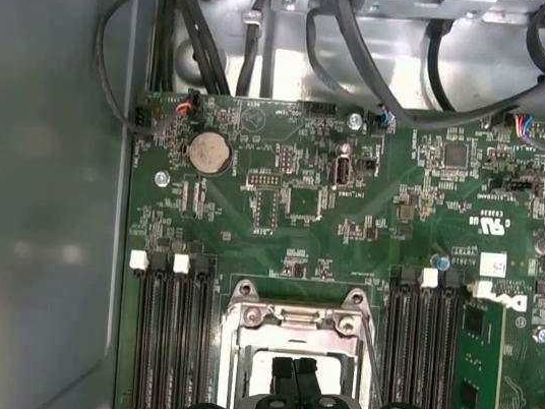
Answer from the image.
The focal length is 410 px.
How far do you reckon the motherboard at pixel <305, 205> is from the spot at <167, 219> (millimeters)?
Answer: Straight line: 70 millimeters.
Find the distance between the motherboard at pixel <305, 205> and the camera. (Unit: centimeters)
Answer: Depth: 20.2 centimeters.
